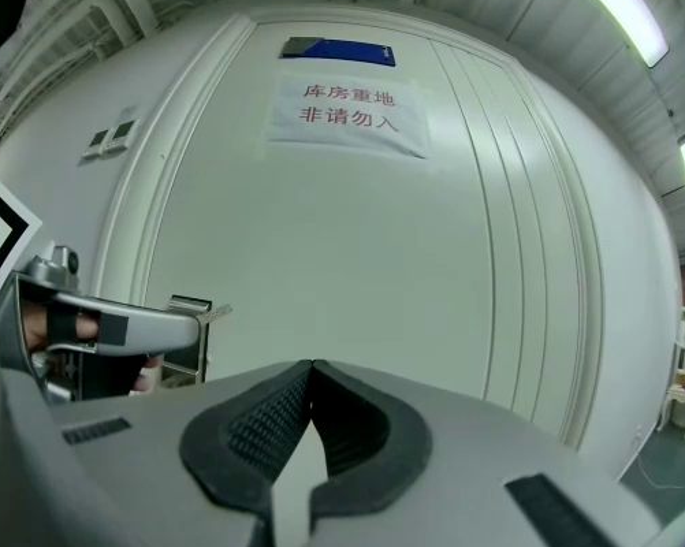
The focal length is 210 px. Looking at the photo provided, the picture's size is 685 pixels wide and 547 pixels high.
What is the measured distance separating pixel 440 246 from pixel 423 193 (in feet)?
0.310

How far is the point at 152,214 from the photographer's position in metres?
0.259

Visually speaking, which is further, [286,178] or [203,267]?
[286,178]

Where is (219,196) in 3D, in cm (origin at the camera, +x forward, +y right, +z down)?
(28.6, -19.8, -12.6)

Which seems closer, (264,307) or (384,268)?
(264,307)

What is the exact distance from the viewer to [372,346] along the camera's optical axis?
0.932 feet

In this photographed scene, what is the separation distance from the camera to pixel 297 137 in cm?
31.7

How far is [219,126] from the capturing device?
0.303 meters

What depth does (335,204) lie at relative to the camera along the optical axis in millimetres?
307

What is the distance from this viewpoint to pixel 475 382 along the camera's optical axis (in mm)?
294

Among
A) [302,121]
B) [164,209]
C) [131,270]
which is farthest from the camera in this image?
[302,121]

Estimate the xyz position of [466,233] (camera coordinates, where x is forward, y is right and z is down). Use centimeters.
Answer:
(32.8, 21.4, -6.6)

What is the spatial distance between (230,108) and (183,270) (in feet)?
1.119

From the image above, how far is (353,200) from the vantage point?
31.1cm

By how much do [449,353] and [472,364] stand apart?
0.052m

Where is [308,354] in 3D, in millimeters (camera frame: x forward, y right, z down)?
(271, -45, 112)

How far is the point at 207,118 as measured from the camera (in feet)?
0.996

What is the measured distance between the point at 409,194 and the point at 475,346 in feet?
0.881

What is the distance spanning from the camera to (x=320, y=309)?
282 mm

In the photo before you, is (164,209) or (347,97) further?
(347,97)

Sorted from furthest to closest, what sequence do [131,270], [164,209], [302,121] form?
[302,121]
[164,209]
[131,270]

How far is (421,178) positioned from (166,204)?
452mm

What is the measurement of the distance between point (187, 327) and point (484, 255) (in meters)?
0.414
